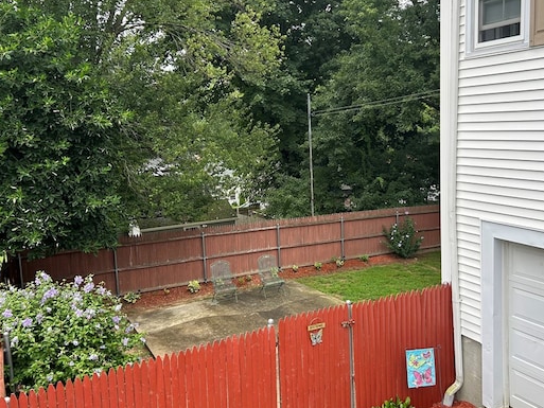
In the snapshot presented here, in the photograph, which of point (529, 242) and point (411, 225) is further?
point (411, 225)

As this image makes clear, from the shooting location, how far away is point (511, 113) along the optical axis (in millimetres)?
5543

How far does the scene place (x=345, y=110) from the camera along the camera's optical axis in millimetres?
19122

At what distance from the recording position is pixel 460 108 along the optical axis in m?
6.29

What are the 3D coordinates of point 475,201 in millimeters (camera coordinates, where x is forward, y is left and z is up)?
(6186, -2592, 27)

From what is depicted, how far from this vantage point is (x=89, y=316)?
5.40 metres

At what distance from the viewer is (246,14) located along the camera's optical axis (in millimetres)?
14499

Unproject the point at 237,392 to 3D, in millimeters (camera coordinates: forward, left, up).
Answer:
(5274, 370, -2005)

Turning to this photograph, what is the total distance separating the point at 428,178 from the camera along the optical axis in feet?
66.9

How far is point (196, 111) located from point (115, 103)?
19.2 feet

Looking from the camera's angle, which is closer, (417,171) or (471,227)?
(471,227)

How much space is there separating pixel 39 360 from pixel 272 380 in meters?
2.39

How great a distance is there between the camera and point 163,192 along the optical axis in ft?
42.0

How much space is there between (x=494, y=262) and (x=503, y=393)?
1.73 metres

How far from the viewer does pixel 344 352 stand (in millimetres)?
5961

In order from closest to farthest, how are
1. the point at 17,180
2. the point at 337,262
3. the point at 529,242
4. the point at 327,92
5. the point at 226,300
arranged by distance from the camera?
the point at 529,242, the point at 17,180, the point at 226,300, the point at 337,262, the point at 327,92

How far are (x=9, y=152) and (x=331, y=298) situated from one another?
25.7 feet

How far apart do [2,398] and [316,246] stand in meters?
12.1

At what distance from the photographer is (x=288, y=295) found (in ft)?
42.1

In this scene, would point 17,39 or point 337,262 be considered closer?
point 17,39

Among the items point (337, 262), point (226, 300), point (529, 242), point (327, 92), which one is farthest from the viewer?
point (327, 92)

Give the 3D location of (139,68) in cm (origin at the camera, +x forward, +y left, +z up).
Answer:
(1291, 345, 354)

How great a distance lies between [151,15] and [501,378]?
11873 millimetres
